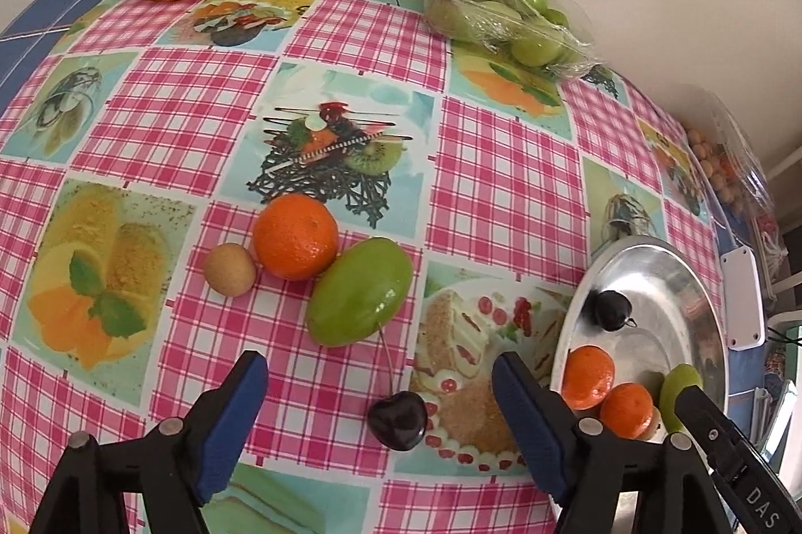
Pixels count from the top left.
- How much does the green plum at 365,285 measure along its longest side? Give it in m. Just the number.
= 0.06
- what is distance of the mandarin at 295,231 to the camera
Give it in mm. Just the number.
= 146
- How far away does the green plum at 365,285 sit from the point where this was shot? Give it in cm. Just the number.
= 15
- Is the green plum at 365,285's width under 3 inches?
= yes
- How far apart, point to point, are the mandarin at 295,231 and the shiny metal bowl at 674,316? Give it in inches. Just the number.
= 12
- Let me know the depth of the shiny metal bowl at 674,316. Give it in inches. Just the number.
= 8
